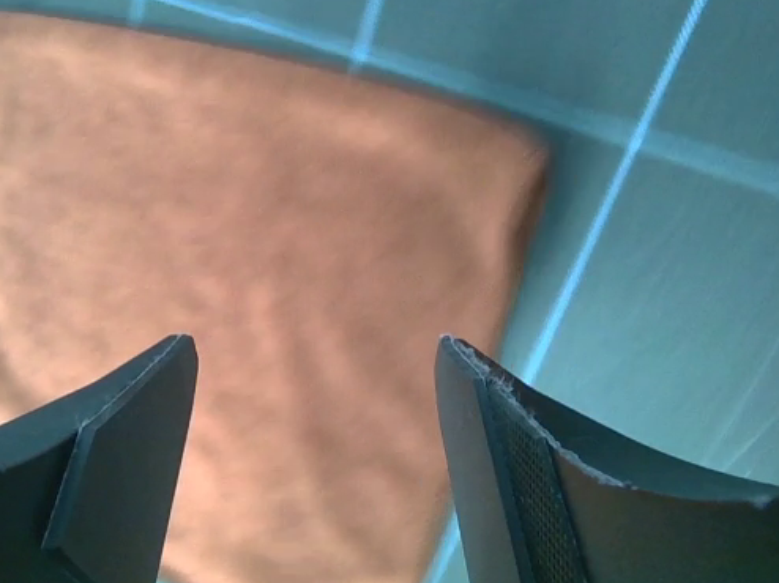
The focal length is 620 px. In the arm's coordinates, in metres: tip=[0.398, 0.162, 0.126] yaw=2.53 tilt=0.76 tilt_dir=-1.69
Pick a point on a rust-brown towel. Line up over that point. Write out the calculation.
Rust-brown towel: at (316, 221)
Where the gripper would land: (429, 266)
Error right in the picture ≈ -0.049 m
Error up in the picture ≈ 0.016 m
Picture right, in the arm's axes = (cos(yaw), sin(yaw)) = (cos(2.53), sin(2.53)) = (-0.819, 0.574)
Picture up, in the arm's axes = (-sin(yaw), cos(yaw)) = (-0.574, -0.819)
Move = error right × picture right + error up × picture up = -0.049 × (-0.819, 0.574) + 0.016 × (-0.574, -0.819) = (0.031, -0.041) m
Target = tip + move = (0.398, 0.162) + (0.031, -0.041) = (0.429, 0.121) m
Distance to move = √(0.031² + (-0.041)²) = 0.051 m
Already lined up (within 0.02 m)? 0.051 ≥ 0.02, so no
